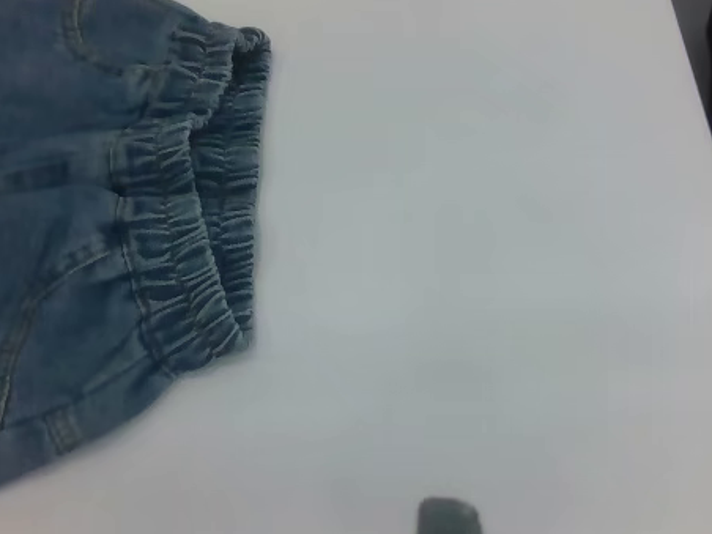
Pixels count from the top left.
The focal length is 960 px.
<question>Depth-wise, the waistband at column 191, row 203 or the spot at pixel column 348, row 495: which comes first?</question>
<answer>the spot at pixel column 348, row 495</answer>
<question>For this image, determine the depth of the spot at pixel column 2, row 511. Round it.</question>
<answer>44 centimeters</answer>
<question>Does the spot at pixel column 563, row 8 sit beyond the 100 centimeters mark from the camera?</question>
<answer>no</answer>
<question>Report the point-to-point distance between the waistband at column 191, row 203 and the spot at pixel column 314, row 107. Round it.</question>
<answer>11 centimeters</answer>
